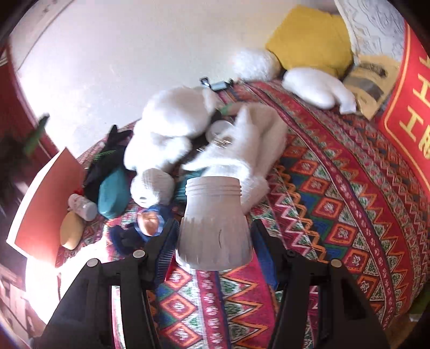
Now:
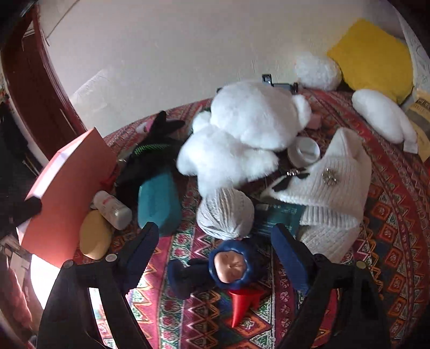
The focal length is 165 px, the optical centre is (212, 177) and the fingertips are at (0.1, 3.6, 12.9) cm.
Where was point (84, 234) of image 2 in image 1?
[62, 232]
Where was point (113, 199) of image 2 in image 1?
[81, 197]
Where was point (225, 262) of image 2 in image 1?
[144, 218]
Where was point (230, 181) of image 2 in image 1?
[157, 166]
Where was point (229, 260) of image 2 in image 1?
[146, 216]
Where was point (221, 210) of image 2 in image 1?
[144, 182]
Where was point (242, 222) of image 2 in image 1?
[160, 189]
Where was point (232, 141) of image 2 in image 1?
[155, 136]
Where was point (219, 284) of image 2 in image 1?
[144, 237]
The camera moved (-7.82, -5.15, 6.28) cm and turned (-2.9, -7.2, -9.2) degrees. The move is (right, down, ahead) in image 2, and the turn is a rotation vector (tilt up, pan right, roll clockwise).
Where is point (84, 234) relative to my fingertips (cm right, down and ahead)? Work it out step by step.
Match in image 1: (62, 232)
Lens distortion: too large to triangulate
Estimated depth ~ 22.4 cm
Right of the camera ~ -23.7 cm
Down from the camera ~ 10.5 cm
From the fingertips = (right, down, depth) - fingertips = (-23.7, 10.5, 22.4) - (0.1, 3.6, 12.9) = (-23.8, 6.9, 9.5) cm
If I closed now, would that point be between the fingertips? no
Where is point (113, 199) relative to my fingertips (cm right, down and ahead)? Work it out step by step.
Match in image 1: (81, 197)
Lens distortion: too large to triangulate
Estimated depth ~ 25.0 cm
Right of the camera ~ -17.2 cm
Down from the camera ~ 3.8 cm
From the fingertips = (right, down, depth) - fingertips = (-17.2, 3.8, 25.0) - (0.1, 3.6, 12.9) = (-17.3, 0.2, 12.1) cm
If I closed now, would that point be between the fingertips? no
